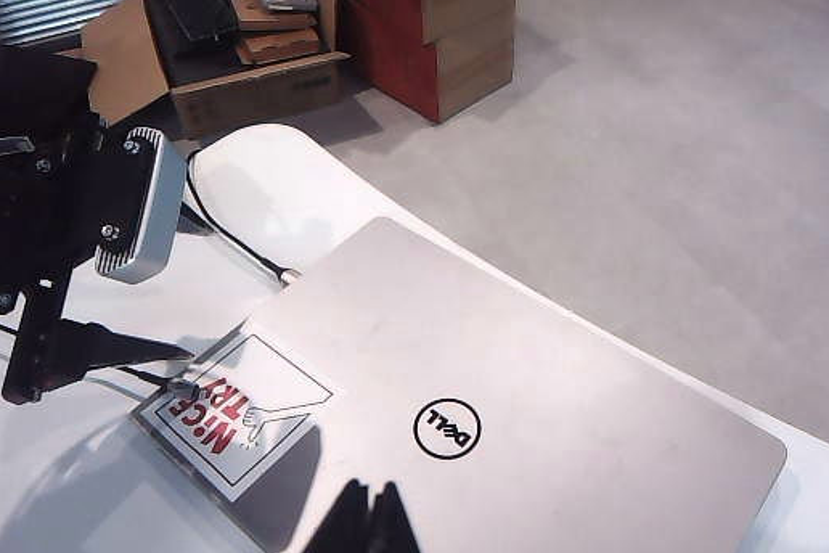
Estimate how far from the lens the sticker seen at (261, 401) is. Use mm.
454 mm, roughly.
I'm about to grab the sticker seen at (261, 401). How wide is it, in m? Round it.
0.08 m, roughly.
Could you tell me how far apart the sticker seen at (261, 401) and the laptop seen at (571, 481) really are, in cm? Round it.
The distance is about 19 cm.
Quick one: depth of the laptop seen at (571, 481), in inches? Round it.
Estimated at 16 in.
